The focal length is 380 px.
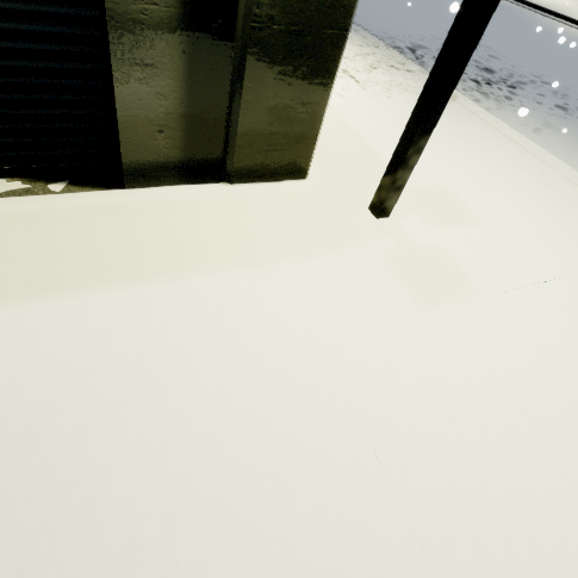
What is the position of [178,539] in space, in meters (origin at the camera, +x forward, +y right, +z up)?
(1.97, -0.56, -1.24)

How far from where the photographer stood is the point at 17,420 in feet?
6.96

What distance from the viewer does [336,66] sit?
11.1 ft

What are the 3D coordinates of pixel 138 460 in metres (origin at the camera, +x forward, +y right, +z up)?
(2.13, -0.83, -0.94)

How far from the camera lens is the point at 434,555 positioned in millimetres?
2208

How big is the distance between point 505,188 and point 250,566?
5187 mm

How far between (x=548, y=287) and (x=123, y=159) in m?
4.36

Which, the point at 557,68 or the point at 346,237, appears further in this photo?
the point at 557,68

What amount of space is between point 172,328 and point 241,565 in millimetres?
1428

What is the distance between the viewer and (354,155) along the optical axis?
194 inches

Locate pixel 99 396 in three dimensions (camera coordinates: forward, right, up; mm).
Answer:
(2304, -1157, -643)

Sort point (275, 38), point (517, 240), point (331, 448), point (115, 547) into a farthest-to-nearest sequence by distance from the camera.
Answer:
1. point (517, 240)
2. point (275, 38)
3. point (331, 448)
4. point (115, 547)

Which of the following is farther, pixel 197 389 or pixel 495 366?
pixel 495 366

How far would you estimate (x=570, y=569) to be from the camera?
2.33 m

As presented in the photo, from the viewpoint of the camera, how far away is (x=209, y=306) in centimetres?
291

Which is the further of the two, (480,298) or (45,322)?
(480,298)

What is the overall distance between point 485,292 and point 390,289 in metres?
0.97

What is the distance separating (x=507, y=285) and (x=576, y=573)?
7.44ft

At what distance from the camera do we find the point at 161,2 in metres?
2.65

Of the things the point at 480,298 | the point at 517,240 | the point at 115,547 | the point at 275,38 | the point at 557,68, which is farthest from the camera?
the point at 557,68

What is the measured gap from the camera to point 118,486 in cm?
204

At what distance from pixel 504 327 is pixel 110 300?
128 inches

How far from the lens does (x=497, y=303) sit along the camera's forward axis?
3.65m
